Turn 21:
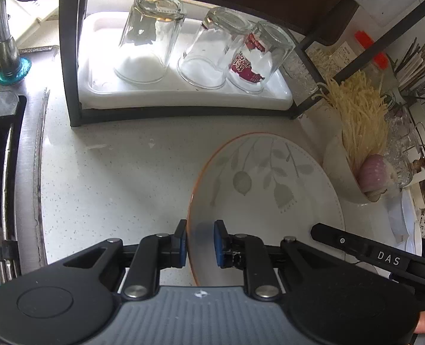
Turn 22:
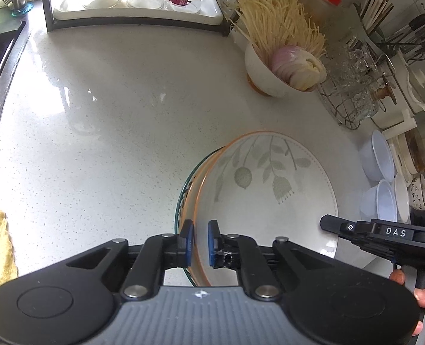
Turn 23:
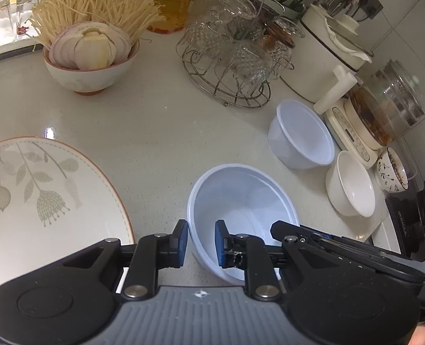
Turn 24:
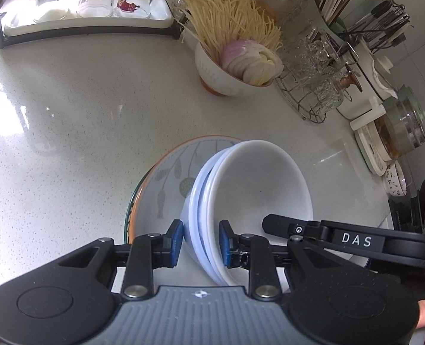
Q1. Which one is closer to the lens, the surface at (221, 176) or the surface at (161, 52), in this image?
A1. The surface at (221, 176)

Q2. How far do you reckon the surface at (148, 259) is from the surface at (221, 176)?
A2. ~68 millimetres

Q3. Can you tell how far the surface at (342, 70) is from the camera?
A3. ~311 millimetres

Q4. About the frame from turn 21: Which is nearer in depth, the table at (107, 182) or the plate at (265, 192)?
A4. The table

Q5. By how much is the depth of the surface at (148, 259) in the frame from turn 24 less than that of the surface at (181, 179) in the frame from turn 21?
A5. 120 millimetres

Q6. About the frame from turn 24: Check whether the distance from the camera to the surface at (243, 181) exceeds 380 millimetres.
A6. No

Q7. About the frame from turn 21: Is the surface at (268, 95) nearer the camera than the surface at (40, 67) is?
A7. No

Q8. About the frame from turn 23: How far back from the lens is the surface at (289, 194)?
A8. ~297 millimetres

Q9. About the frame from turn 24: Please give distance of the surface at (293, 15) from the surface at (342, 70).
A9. ~197 millimetres

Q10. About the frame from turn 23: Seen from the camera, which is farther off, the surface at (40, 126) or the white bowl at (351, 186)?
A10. The white bowl at (351, 186)

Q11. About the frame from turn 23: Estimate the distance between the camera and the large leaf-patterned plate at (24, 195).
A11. ~139 millimetres

